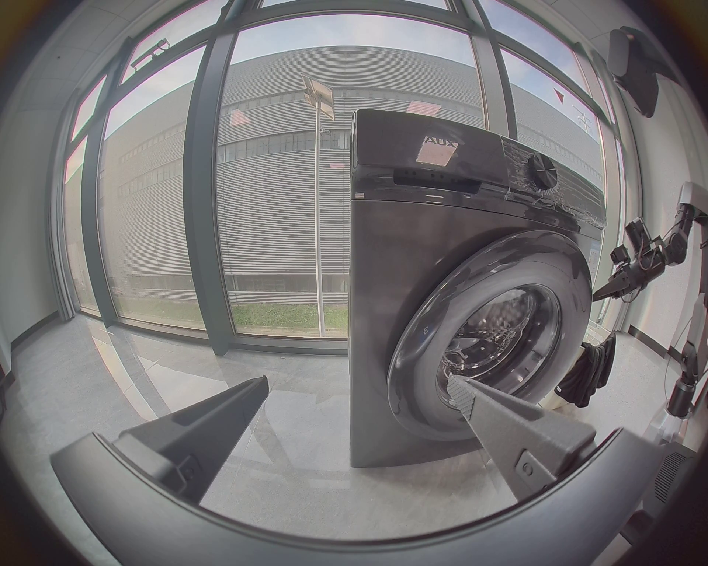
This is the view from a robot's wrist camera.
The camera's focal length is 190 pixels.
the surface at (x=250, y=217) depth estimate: 85.0 cm
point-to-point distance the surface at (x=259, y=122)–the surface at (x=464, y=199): 102.2 cm
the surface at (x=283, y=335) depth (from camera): 105.0 cm
